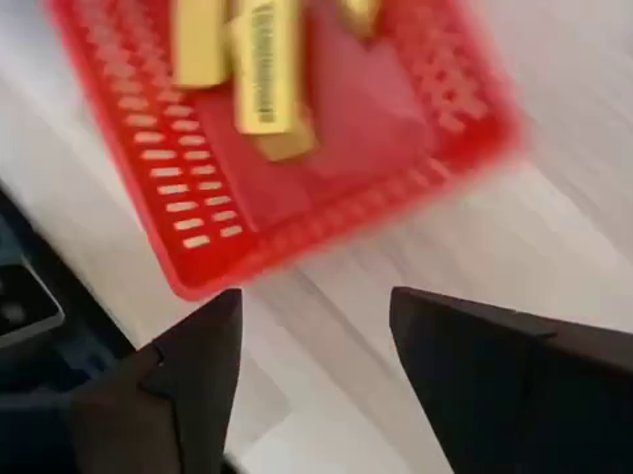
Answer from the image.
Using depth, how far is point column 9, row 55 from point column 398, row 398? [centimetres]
25.1 centimetres
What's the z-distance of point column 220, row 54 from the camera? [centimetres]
17.3 centimetres
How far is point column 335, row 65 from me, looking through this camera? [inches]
6.7 inches
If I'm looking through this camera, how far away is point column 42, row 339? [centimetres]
18.4 centimetres
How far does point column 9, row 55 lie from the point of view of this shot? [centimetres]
20.6 centimetres
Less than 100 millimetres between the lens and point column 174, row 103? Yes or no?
no
